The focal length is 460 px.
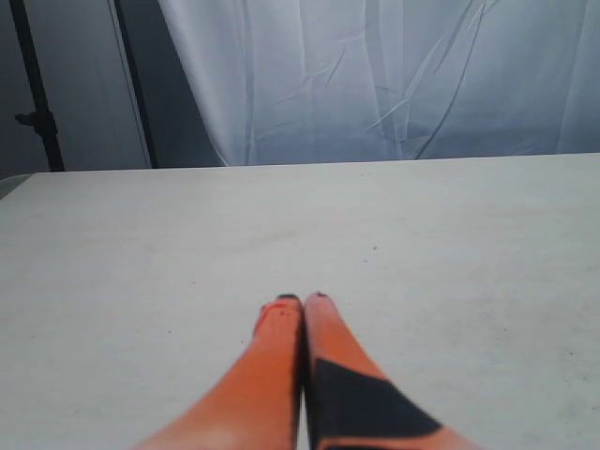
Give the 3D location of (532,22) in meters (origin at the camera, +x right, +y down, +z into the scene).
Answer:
(0.339, -0.265, 0.677)

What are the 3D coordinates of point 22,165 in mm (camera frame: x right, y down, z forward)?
(-563, -79, 953)

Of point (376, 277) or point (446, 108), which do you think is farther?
point (446, 108)

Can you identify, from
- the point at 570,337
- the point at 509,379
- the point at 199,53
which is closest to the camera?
the point at 509,379

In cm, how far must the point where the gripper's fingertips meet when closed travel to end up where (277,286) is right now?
32.0

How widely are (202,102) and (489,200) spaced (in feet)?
1.447

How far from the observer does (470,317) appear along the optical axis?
0.390 m

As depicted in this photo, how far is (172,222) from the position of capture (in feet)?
1.800

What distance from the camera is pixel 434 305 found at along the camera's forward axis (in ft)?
1.328

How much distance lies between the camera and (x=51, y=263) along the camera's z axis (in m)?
0.484

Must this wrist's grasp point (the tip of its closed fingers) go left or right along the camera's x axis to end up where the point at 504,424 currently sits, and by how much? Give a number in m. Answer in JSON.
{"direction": "right", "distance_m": 0.132}

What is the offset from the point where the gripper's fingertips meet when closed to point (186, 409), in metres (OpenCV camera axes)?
(-0.080, 0.110, 0.202)

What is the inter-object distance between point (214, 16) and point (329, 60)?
181mm

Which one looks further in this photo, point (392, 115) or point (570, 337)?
point (392, 115)

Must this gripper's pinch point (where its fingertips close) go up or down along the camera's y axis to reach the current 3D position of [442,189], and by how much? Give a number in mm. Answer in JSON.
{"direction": "up", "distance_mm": 51}

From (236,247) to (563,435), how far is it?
32.6 centimetres

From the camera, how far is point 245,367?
0.265 ft

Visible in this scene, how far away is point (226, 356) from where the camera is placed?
36.2 centimetres

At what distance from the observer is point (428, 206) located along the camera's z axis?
0.559m

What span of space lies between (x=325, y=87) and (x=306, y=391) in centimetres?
66.7

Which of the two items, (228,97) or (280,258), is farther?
(228,97)

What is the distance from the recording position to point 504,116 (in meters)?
0.747

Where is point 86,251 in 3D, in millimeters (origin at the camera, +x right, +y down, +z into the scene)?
(-228, 51, 501)

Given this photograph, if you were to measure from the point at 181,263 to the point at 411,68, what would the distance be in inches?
18.34

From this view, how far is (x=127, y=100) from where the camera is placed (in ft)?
3.351

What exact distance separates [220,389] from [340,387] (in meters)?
0.019

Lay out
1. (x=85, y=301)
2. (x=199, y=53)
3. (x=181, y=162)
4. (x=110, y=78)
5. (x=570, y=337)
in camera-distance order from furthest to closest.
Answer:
(x=181, y=162) > (x=110, y=78) > (x=199, y=53) > (x=85, y=301) > (x=570, y=337)
